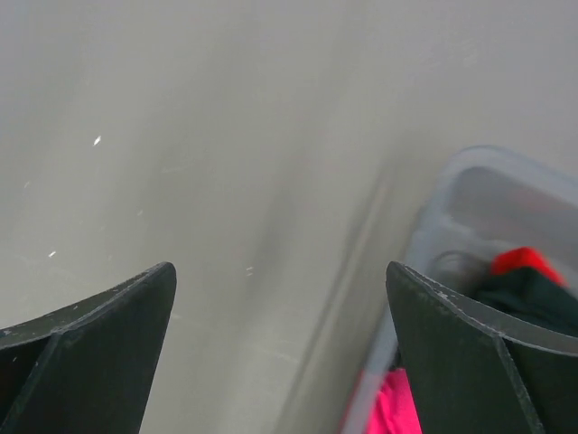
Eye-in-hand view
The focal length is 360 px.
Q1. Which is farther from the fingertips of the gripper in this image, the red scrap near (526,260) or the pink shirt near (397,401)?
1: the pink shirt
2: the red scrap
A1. 2

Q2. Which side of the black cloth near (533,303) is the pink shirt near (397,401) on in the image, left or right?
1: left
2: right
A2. 1

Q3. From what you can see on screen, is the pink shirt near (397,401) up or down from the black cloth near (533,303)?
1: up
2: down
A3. 2

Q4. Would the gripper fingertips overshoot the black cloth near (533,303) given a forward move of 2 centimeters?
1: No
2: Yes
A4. 1

